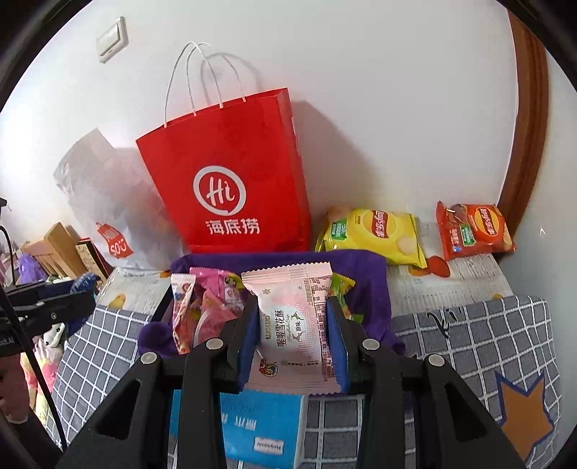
Estimate the camera's range to the orange chip bag located at (472, 231). Give it in mm.
around 319 mm
Which of the two, pixel (250, 115) or the pink-white snack packet located at (293, 318), is further from the camera?
pixel (250, 115)
Which is further into the scene, pixel (340, 325) or the yellow chip bag located at (374, 231)?
the yellow chip bag located at (374, 231)
